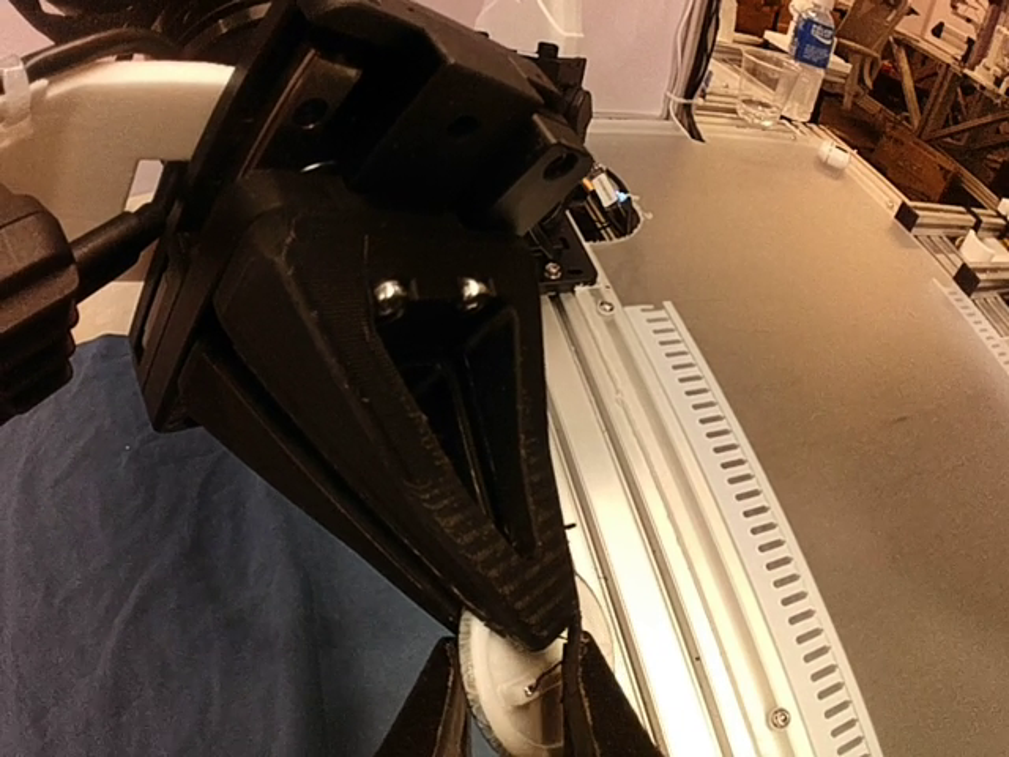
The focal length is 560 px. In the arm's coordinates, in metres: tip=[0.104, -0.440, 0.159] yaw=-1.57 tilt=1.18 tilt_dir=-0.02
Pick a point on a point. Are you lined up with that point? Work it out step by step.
Point: at (502, 675)
Spot straight below the gripper: (513, 655)
Offset right in the picture ≈ -0.002 m
Offset up in the picture ≈ -0.006 m
Picture right, in the arm's axes = (cos(yaw), sin(yaw)) = (cos(-1.57), sin(-1.57)) = (0.001, -1.000)
Picture up, in the arm's axes = (-sin(yaw), cos(yaw)) = (1.000, 0.001)
Move = offset right · picture right + offset up · picture up = -0.002 · (0.001, -1.000) + (-0.006) · (1.000, 0.001) = (-0.006, 0.002) m
Goal = tip + move = (0.104, -0.440) + (-0.006, 0.002) = (0.098, -0.438) m
Length of the move = √((-0.006)² + 0.002²) = 0.006 m
Lined up (within 0.02 m)? 0.006 < 0.02, so yes
